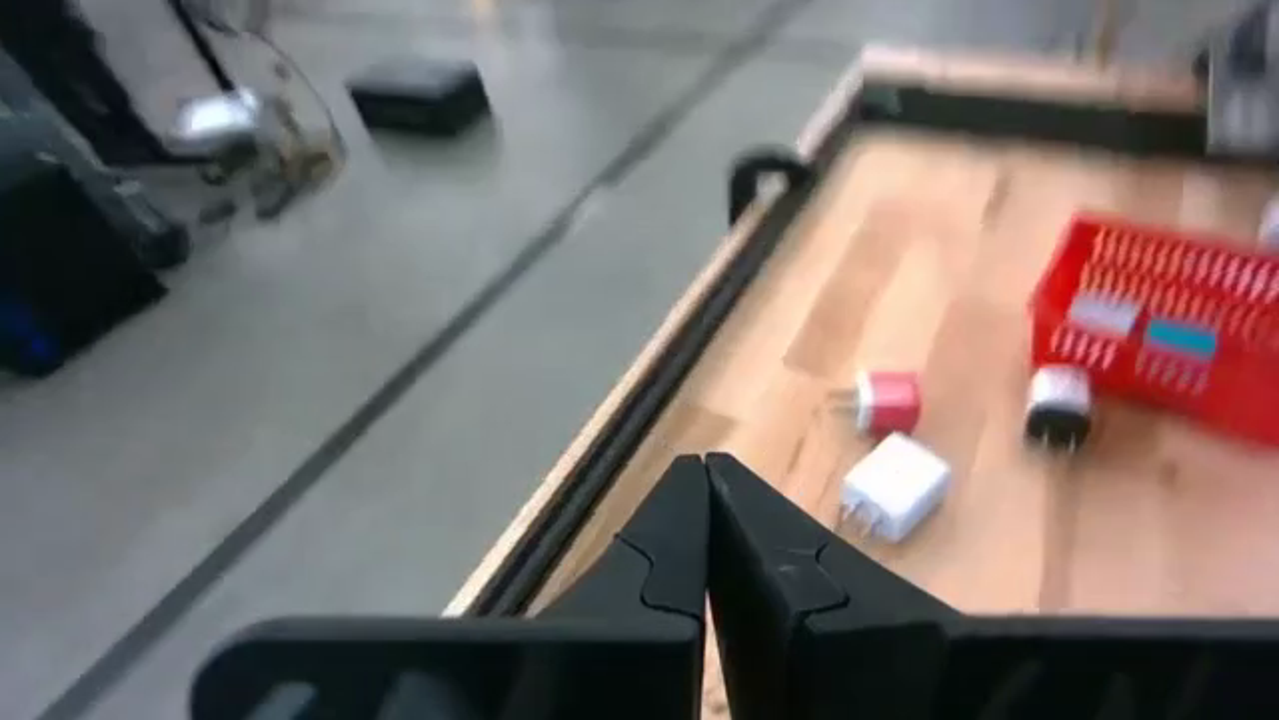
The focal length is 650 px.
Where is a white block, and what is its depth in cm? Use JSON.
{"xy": [900, 479], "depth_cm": 33.8}
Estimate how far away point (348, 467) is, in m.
1.536
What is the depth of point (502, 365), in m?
1.699
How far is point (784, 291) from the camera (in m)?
0.494
